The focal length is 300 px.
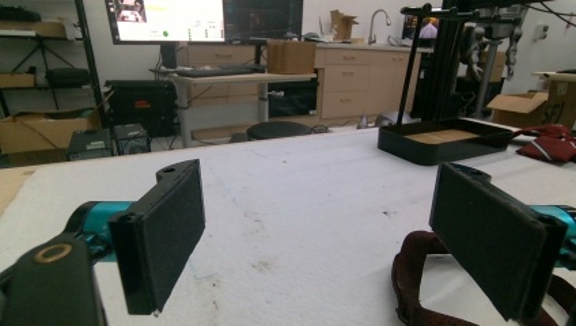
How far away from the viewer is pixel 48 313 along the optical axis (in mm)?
44

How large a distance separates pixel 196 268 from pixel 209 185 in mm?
129

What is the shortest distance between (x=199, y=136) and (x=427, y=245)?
2260 mm

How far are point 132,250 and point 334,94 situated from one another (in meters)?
3.091

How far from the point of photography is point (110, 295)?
17.1 cm

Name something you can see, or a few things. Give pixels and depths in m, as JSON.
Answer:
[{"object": "monitor", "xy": [166, 19], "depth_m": 1.483}, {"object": "strap", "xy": [410, 270], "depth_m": 0.168}]

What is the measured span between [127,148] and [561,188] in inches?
63.00

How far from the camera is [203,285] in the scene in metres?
0.180

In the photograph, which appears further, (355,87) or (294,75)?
(355,87)

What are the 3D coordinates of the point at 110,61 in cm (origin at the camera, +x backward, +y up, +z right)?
(-255.1, 88.3, -154.6)

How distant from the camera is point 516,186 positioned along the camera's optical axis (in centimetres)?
32.7

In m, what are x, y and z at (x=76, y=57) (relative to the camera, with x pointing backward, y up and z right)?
(-2.482, 0.895, -1.795)

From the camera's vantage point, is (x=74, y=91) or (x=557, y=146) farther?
(x=74, y=91)

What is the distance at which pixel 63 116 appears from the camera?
6.950 feet

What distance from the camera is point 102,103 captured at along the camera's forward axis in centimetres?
223.2

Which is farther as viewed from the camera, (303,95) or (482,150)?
(303,95)

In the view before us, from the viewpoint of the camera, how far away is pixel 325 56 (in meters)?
2.831

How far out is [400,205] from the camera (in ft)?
0.920
